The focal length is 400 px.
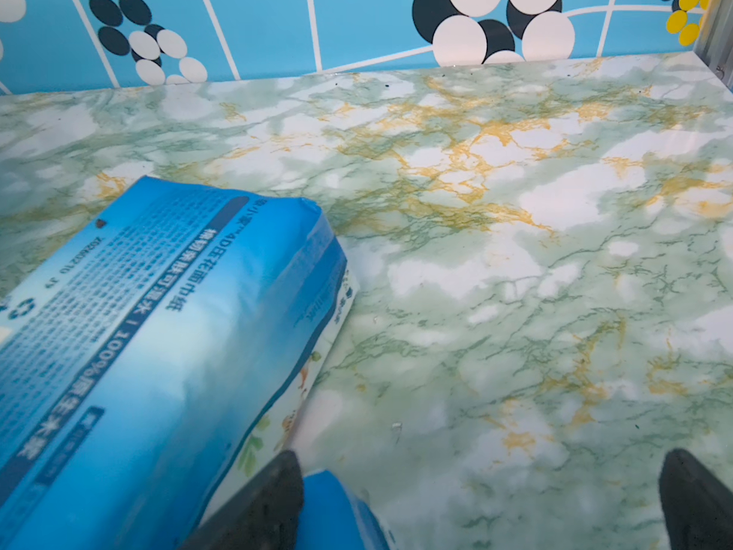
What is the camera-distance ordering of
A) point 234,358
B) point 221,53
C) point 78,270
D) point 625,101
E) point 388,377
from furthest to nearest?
point 221,53, point 625,101, point 388,377, point 78,270, point 234,358

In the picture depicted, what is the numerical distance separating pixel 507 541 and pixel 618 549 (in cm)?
4.0

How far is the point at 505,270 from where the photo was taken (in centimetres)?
21.6

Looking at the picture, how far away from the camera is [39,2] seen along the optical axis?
438 mm

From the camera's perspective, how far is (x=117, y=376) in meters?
0.14

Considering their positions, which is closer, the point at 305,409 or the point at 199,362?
the point at 199,362

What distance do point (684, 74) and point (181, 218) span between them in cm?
40.3

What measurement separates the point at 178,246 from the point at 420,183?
6.06 inches

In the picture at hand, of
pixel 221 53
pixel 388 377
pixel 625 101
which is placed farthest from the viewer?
pixel 221 53

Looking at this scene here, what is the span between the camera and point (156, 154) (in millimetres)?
347

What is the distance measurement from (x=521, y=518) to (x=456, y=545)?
2.6cm

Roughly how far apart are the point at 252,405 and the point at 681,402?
6.92 inches

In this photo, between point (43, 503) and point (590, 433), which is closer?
point (43, 503)

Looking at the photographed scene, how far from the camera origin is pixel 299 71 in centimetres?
43.8

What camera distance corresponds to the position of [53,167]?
14.06 inches

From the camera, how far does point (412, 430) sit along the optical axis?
0.587 ft

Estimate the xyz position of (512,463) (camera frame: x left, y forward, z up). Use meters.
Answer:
(-0.060, 0.161, -0.072)

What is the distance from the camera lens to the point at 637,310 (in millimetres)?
183

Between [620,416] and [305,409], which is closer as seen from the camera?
[620,416]

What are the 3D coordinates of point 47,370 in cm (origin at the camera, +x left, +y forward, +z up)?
(8.7, 14.5, -2.4)

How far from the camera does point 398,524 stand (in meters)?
0.16

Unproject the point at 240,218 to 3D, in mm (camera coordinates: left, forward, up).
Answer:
(46, 173, 21)

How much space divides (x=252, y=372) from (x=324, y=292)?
0.05 m
